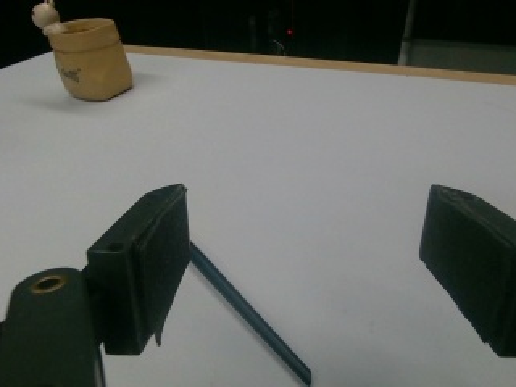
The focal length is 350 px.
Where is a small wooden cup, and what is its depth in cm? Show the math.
Pixel: (94, 68)
Edge pixels: (58, 70), (122, 49)
Size in the image = sqrt((122 - 58)^2 + (70 - 49)^2) = 67 px
True size ≈ 7.6 cm
Distance from the camera = focal length * true size / size in the image = 350 * 7.6 / 67 = 39.7 cm
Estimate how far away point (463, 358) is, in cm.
14.7
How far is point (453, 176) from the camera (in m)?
0.246
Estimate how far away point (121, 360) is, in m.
0.159
